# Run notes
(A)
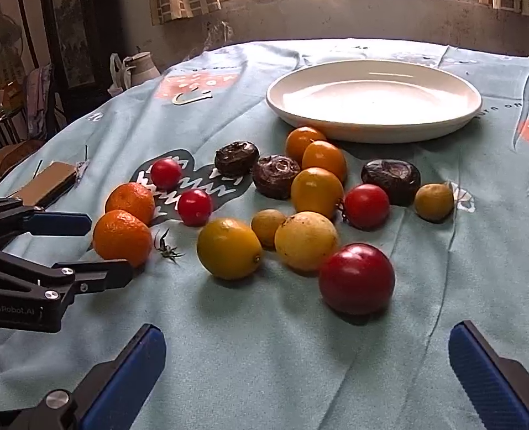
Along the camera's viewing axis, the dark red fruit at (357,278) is 16 cm out.
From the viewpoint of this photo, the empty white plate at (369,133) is 29 cm away.
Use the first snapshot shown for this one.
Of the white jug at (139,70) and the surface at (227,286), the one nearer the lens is the surface at (227,286).
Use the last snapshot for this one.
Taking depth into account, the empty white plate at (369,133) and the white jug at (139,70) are 110 cm apart.
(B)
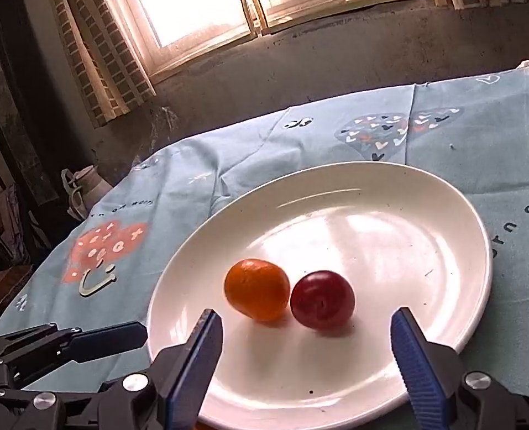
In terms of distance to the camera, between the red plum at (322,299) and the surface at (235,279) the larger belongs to the surface at (235,279).
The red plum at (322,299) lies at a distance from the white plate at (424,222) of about 11 cm.
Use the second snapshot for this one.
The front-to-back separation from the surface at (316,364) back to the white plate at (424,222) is 5 cm.
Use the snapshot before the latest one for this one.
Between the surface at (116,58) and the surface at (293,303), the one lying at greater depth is the surface at (116,58).
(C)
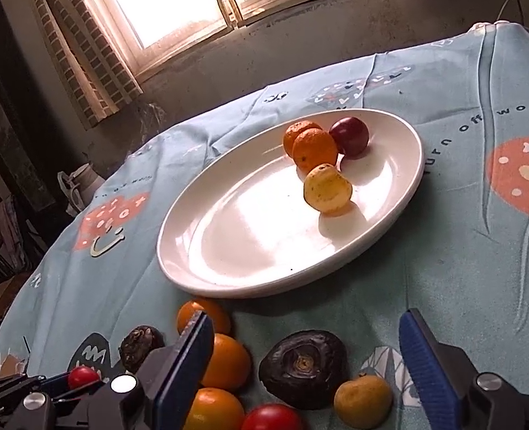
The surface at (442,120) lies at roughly 29 cm from the camera.
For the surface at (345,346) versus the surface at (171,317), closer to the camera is the surface at (345,346).
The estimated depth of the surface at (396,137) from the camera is 29 cm.
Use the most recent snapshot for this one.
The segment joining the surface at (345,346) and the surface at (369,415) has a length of 5 cm.
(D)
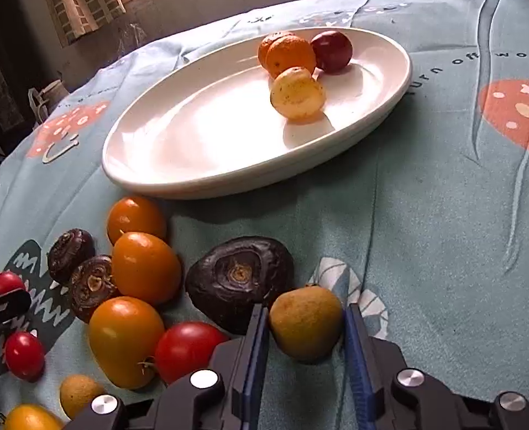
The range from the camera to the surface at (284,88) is 22 cm.
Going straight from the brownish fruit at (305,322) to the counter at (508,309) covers 8 cm.
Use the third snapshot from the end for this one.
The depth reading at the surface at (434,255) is 22 cm.
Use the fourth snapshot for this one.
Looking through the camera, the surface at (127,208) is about 19 cm away.
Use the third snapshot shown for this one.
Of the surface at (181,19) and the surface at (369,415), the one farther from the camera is the surface at (181,19).
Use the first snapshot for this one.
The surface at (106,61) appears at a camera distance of 149 cm.
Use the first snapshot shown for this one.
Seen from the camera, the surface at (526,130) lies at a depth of 28 cm.
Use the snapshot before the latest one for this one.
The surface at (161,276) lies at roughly 33 cm from the camera.
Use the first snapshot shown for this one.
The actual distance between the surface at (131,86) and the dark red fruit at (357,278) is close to 124 cm.
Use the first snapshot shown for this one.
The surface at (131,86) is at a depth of 114 cm.
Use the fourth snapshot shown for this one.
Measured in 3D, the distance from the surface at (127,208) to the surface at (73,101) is 51 cm.
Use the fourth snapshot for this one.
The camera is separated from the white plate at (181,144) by 27 cm.
